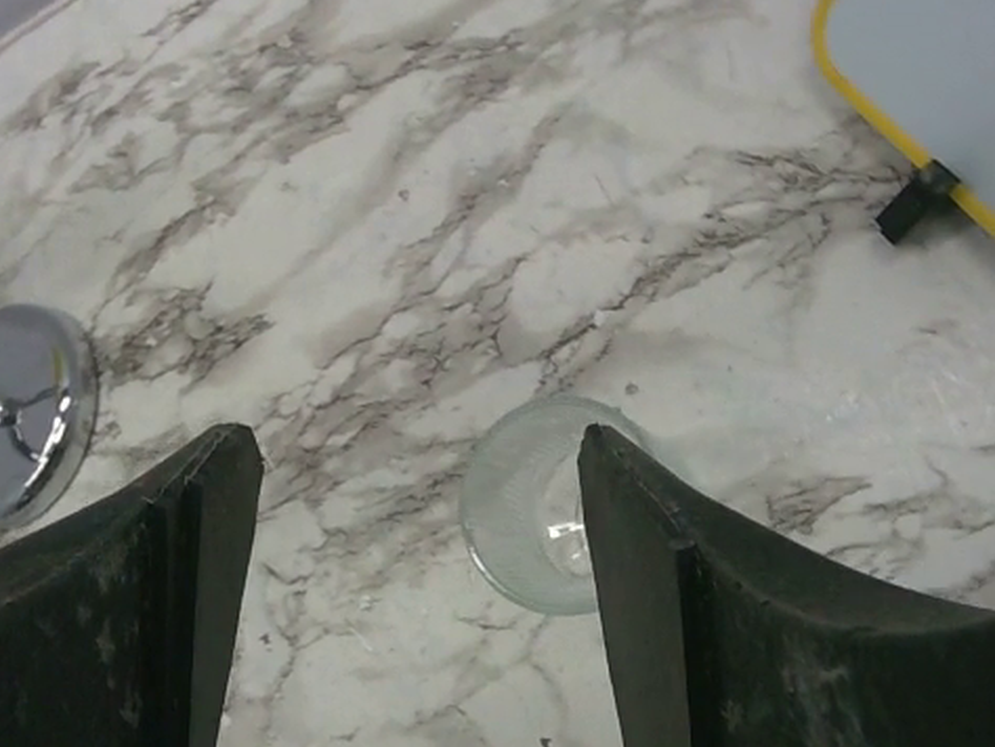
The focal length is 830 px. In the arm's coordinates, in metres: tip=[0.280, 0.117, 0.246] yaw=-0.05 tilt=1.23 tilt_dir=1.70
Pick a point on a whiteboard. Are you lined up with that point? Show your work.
Whiteboard: at (966, 22)
Where the gripper would land, going straight down: (685, 539)
Error right in the image ≈ 0.128 m
Error up in the image ≈ 0.166 m
Image right, in the arm's axes = (cos(yaw), sin(yaw)) = (cos(-0.05), sin(-0.05)) = (0.999, -0.050)
Image up, in the arm's axes = (-sin(yaw), cos(yaw)) = (0.050, 0.999)
Move = error right × image right + error up × image up = 0.128 × (0.999, -0.050) + 0.166 × (0.050, 0.999) = (0.136, 0.159) m
Target = tip + move = (0.280, 0.117) + (0.136, 0.159) = (0.416, 0.276) m
Length of the move = √(0.136² + 0.159²) = 0.209 m
Lined up (within 0.02 m)? 0.209 ≥ 0.02, so no
